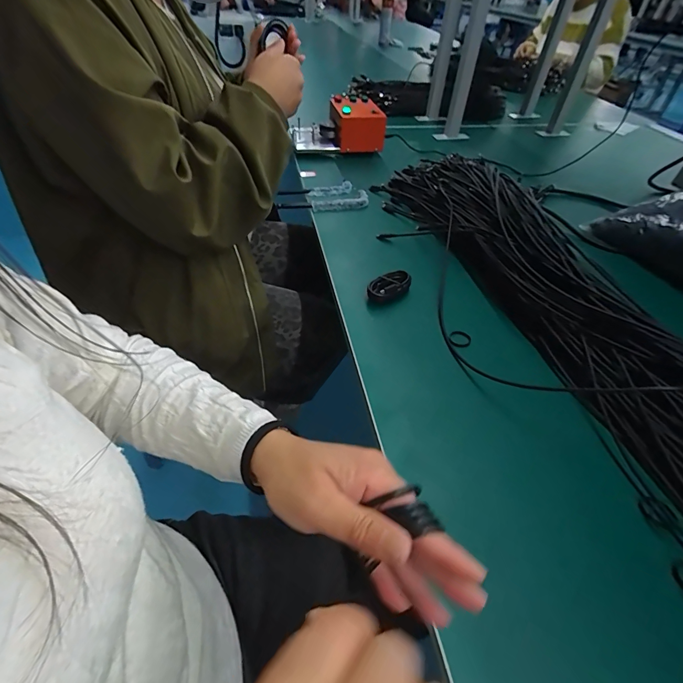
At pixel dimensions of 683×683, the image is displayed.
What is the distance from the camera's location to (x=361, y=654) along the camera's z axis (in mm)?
136

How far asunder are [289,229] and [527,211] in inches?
20.50

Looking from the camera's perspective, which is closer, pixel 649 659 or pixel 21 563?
pixel 21 563

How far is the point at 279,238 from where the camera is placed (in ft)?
2.740

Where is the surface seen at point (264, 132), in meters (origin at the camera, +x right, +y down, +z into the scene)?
(-0.101, -0.274, 0.478)

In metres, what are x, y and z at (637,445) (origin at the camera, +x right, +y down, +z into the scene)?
(0.284, 0.100, 0.351)

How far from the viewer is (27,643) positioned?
12.6 centimetres

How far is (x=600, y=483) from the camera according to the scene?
353 mm

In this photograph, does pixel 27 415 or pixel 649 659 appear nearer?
pixel 27 415

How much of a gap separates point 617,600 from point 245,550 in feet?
1.230

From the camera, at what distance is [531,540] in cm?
40.9

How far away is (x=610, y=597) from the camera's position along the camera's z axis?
0.350 m

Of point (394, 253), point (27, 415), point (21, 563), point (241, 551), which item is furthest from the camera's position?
point (394, 253)

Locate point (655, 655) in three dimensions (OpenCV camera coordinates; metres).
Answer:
(0.282, 0.282, 0.327)

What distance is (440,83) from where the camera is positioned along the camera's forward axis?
3.461ft

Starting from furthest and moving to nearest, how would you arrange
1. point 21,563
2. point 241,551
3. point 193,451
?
point 241,551
point 193,451
point 21,563

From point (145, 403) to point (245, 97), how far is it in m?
0.408

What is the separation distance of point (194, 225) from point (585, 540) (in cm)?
55.9

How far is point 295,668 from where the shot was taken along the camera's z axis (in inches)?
4.92

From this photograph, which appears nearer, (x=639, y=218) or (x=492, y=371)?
(x=492, y=371)

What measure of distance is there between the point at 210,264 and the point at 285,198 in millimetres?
219

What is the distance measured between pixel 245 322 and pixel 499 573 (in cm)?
50.3

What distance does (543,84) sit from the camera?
1.284 metres
